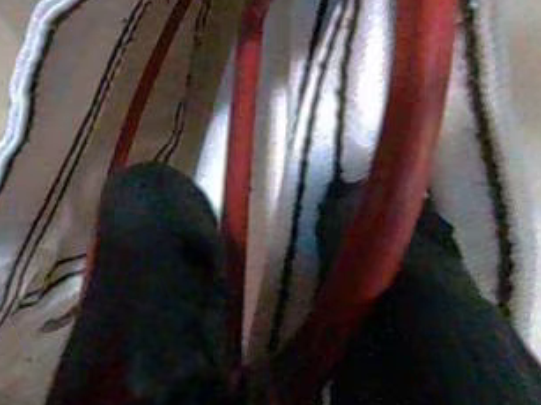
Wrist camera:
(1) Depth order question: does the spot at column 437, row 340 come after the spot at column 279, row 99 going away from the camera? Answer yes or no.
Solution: no
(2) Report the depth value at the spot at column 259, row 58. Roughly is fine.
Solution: 4 in
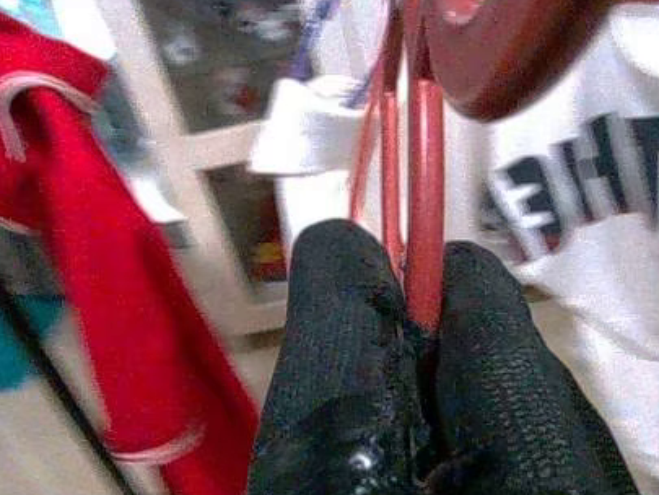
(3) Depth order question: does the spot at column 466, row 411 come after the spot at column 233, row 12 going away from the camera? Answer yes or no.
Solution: no
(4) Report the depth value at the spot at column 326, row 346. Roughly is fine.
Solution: 3 in
